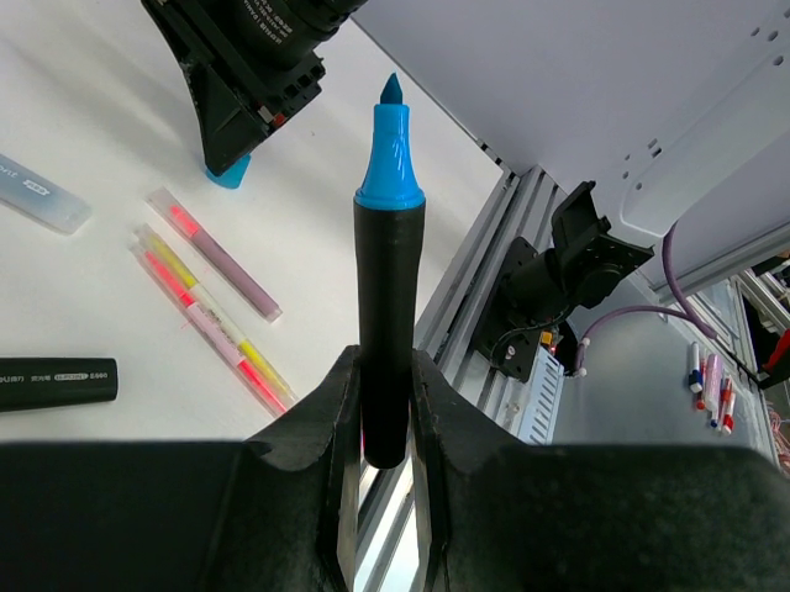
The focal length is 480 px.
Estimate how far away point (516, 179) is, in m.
0.720
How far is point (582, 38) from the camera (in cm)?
62.2
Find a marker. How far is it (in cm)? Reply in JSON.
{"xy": [166, 204], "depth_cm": 33.3}
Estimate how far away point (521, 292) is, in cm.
49.1
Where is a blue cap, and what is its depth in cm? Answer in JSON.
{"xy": [390, 188], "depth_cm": 10.3}
